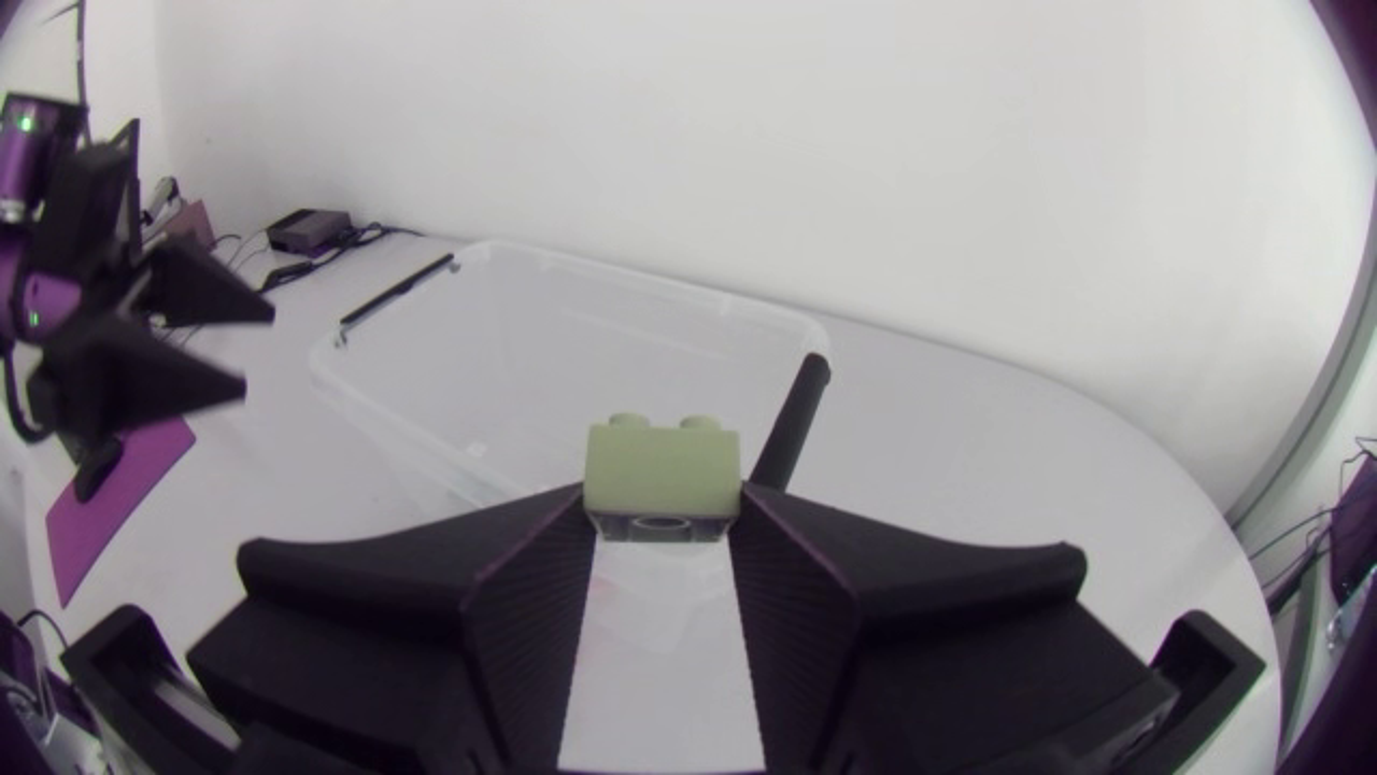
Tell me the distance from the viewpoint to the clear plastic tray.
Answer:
413 millimetres
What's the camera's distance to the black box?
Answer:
765 millimetres
